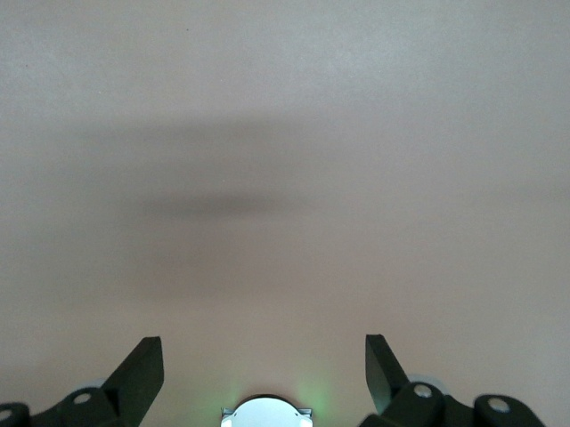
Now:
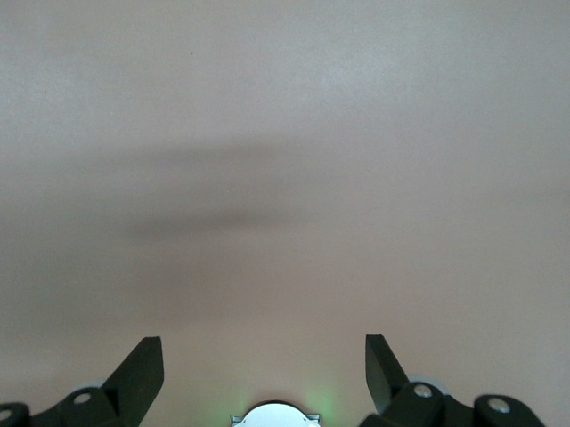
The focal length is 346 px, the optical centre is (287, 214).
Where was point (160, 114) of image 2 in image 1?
[152, 95]
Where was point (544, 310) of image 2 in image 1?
[547, 313]
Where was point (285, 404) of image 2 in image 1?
[277, 398]
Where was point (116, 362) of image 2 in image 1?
[104, 351]
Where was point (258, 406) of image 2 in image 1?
[250, 400]
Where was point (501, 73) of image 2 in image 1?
[522, 63]
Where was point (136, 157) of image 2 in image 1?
[126, 141]
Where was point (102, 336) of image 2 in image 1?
[91, 325]
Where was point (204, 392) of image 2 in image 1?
[195, 384]
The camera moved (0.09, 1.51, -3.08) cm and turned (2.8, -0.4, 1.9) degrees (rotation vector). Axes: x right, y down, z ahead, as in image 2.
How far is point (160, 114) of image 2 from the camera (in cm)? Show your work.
In image 1: (152, 95)
Lens distortion: small
Corrected for the turn = (152, 95) rotated by (-2.8, 0.4, -1.9) degrees = (153, 118)
Shift in x = 153 - 160 = -7 px, too small to triangulate
Estimated depth ≈ 53.9 cm
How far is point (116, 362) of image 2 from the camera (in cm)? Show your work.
In image 1: (104, 351)
Lens distortion: small
Corrected for the turn = (104, 351) rotated by (-2.8, 0.4, -1.9) degrees = (108, 377)
Shift in y = 377 - 362 = 15 px
Pixels from centre = 377 - 214 = 163 px
Depth = (focal length * move down - pixels from centre * move ahead) / shift = (346 * 1.51 - 163 * (-3.08)) / 15 = (522.46 - (-502.04)) / 15 = 1024.5 / 15 = 68.3 cm
